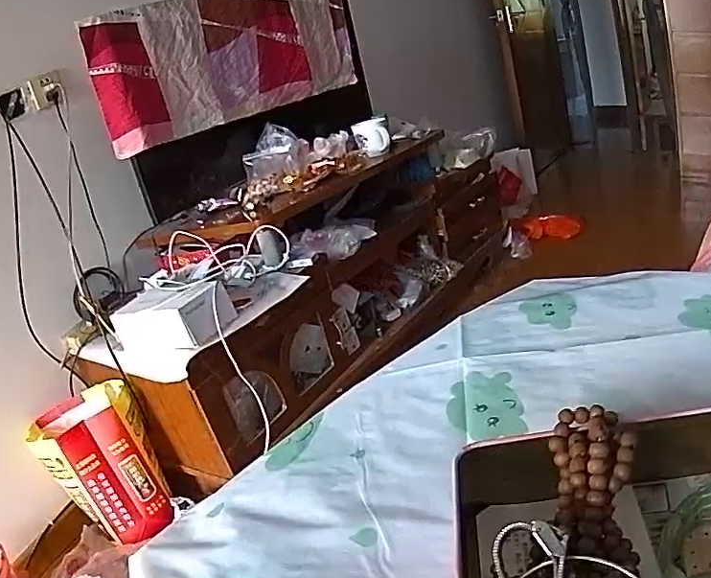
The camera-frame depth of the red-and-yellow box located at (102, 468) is 115 centimetres.
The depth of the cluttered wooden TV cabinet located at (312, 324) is 138 centimetres.
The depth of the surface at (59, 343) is 131 centimetres.
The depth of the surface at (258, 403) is 121 centimetres.
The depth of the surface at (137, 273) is 147 centimetres.
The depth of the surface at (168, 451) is 129 centimetres.
